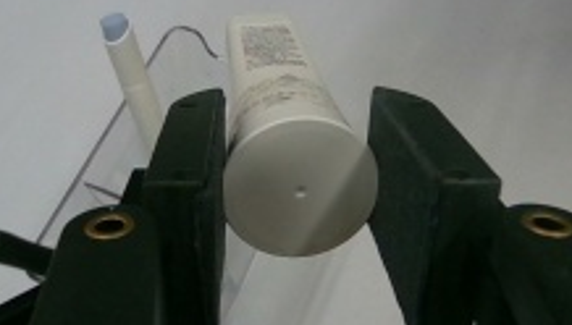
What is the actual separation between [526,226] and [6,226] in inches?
12.91

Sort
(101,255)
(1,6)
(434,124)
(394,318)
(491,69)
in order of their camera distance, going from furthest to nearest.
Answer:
(1,6) > (491,69) > (394,318) > (434,124) > (101,255)

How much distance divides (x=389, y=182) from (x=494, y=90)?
0.291m

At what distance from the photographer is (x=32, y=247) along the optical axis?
0.208 metres

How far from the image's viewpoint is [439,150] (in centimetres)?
8.2

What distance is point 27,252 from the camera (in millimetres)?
205

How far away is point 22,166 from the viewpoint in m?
0.350

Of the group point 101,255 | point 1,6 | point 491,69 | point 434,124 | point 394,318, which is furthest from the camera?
point 1,6

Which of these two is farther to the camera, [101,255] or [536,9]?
[536,9]

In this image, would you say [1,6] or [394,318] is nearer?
[394,318]

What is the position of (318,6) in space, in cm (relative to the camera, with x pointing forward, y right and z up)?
(39.3, 2.2, 10.7)

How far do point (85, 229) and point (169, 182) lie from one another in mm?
12

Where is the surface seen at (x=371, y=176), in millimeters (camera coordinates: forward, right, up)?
(95, 14, -2)

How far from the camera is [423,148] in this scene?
0.268ft

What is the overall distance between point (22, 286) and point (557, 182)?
0.310m

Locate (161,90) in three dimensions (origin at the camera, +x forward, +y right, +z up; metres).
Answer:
(0.269, -0.060, 0.034)

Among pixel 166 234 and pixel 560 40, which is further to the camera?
pixel 560 40

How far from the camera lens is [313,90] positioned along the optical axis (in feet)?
0.346

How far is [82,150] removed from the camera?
35.3cm

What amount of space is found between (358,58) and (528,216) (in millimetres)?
307

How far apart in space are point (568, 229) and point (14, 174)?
1.125 feet

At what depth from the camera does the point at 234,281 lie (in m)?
0.311

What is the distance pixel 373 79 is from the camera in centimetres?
36.6
